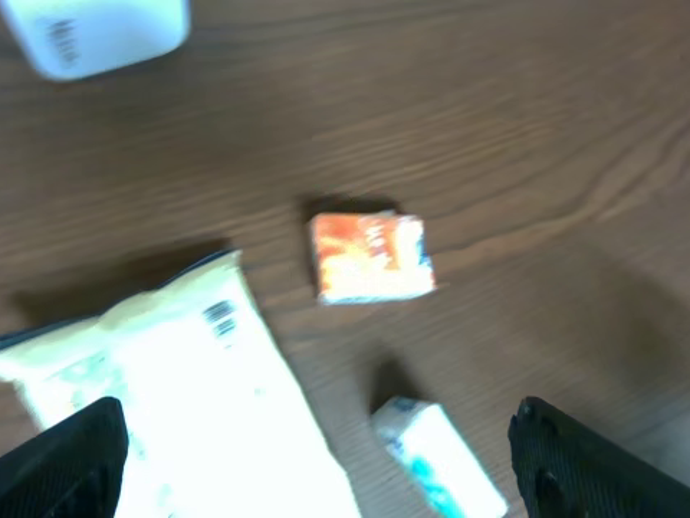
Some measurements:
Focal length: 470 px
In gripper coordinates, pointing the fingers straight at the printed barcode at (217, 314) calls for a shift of 5 cm left and 6 cm down.
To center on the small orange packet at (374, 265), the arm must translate right.
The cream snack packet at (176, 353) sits 14 cm from the gripper's fingertips.
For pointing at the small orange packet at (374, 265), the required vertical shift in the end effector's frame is down.
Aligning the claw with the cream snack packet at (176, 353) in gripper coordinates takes 7 cm left and 7 cm down.
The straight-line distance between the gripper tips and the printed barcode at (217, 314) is 15 cm.
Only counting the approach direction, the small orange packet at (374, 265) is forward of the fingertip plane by 18 cm.
